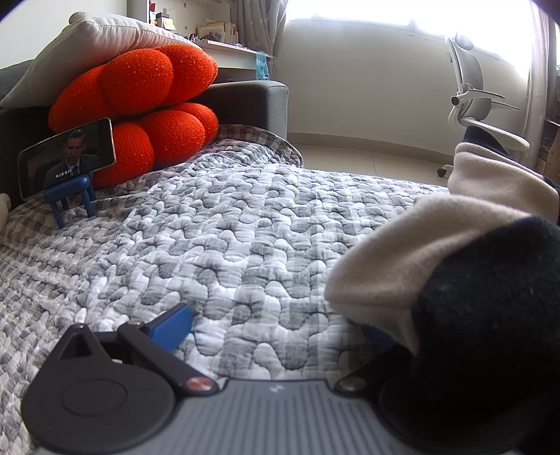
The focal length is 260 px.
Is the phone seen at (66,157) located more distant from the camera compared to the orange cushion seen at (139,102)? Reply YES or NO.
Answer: NO.
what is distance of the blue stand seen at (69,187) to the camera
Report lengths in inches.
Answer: 10.2 in.
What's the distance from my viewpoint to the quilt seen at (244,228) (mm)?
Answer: 222 mm.
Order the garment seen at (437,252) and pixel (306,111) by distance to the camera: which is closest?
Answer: The garment seen at (437,252).
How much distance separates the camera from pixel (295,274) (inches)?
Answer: 6.8 in.
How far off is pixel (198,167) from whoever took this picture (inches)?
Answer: 15.0 in.
